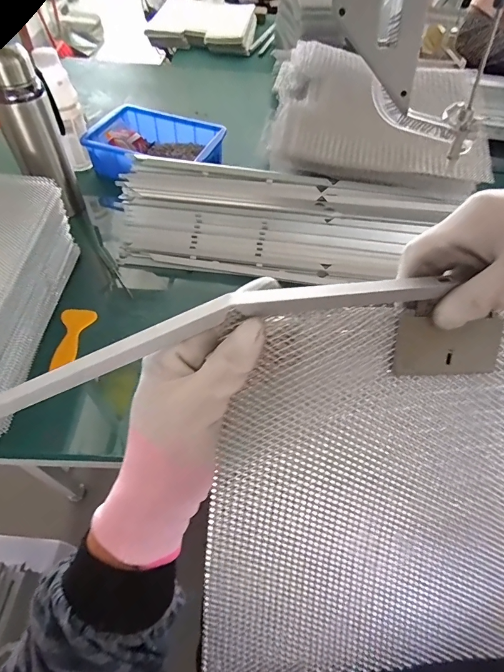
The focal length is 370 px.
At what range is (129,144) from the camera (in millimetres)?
764

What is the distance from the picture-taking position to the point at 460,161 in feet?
1.86

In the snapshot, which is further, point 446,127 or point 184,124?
point 184,124

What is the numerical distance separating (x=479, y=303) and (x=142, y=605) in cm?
28.0

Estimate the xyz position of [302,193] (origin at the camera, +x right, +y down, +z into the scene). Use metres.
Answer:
(0.086, -0.241, 0.621)

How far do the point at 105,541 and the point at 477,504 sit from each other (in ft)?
1.10

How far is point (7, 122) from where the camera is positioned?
1.752 feet

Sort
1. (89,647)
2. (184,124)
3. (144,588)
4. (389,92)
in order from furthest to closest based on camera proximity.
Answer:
(184,124)
(389,92)
(144,588)
(89,647)

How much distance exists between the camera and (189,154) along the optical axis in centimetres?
75.7

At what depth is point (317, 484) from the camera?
33.9cm

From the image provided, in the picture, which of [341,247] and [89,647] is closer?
[89,647]

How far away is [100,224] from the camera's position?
0.87 meters

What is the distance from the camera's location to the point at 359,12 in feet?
0.85

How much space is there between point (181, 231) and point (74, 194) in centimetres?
22.6

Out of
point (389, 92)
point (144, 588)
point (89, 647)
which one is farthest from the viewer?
point (389, 92)

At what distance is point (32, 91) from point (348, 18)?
48.4cm

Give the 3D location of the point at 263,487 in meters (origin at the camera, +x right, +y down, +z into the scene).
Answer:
(0.010, 0.134, 0.322)

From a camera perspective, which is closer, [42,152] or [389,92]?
[389,92]

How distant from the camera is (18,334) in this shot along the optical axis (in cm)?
45.0

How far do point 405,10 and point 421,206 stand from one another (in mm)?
408

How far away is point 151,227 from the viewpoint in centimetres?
61.2

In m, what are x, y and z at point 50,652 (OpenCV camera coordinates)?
(-0.107, 0.169, 0.195)

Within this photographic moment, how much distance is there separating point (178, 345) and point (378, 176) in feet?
1.75
